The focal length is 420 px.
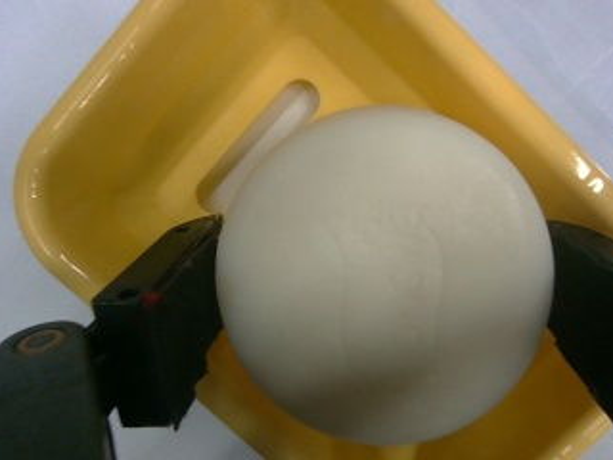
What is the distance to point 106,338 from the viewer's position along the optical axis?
6.5 cm

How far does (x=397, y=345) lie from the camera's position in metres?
0.066

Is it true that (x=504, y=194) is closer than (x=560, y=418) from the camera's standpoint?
Yes

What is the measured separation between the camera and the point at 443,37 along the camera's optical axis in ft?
0.251

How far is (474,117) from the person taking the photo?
0.084 metres

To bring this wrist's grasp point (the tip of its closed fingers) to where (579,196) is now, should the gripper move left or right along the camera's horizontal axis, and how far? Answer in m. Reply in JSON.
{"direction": "right", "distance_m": 0.034}

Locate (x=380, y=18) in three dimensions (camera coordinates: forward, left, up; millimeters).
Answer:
(84, -15, 44)

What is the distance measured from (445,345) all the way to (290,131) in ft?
0.221

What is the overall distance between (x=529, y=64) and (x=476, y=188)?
6.6 cm

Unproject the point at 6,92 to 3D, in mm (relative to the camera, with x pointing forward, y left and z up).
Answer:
(126, 86, 40)

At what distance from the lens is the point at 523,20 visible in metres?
0.107

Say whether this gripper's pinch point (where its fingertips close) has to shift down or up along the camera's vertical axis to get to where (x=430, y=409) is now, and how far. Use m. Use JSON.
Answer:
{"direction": "down", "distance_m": 0.023}

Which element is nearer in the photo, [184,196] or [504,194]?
[504,194]

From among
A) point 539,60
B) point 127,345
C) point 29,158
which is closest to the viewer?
point 127,345

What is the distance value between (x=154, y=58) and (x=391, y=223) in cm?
6.0

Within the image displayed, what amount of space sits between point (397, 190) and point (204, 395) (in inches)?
2.36

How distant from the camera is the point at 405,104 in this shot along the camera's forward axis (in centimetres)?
9.9

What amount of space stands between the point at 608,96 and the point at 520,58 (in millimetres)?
27

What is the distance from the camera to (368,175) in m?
0.067

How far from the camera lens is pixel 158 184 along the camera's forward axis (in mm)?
114

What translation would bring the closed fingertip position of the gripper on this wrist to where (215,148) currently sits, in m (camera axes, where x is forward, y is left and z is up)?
(0.000, 0.044, 0.028)

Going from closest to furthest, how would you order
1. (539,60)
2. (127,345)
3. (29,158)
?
1. (127,345)
2. (29,158)
3. (539,60)

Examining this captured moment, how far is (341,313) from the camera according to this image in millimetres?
67

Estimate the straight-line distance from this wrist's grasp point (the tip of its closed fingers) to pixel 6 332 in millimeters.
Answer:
119

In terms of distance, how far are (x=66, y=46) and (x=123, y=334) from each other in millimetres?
98

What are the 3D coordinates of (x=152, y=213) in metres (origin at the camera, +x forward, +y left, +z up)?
(0.115, 0.041, 0.004)
